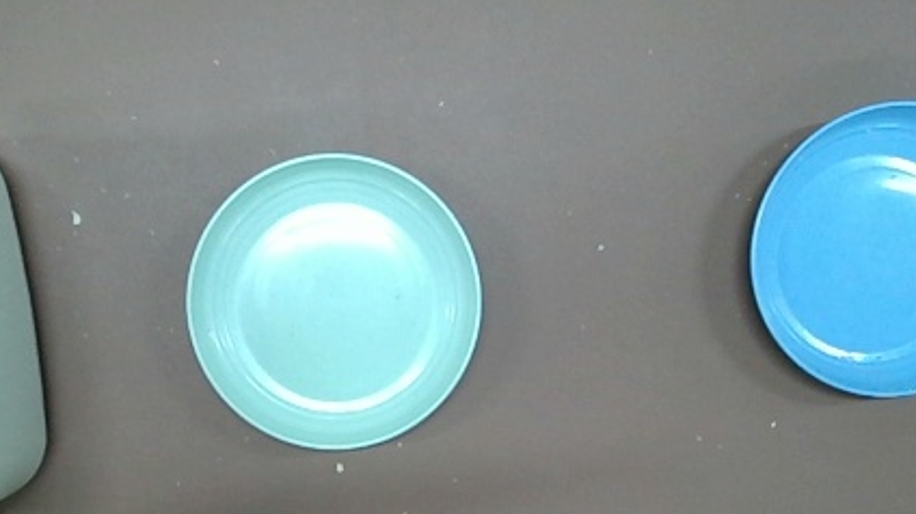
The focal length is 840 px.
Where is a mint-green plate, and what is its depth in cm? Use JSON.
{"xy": [333, 286], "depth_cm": 58.1}
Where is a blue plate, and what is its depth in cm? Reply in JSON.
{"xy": [895, 232], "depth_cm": 57.6}
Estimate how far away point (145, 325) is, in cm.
59.1
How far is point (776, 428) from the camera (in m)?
0.599
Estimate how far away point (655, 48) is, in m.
0.569
